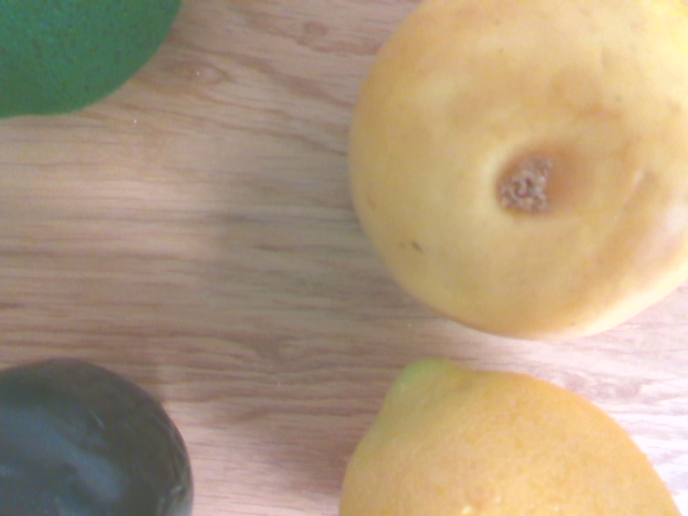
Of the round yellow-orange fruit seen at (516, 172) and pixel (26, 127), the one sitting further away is pixel (26, 127).
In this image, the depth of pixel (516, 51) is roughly 103 mm.
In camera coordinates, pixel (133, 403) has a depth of 140 mm.
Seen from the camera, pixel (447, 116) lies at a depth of 106 mm.
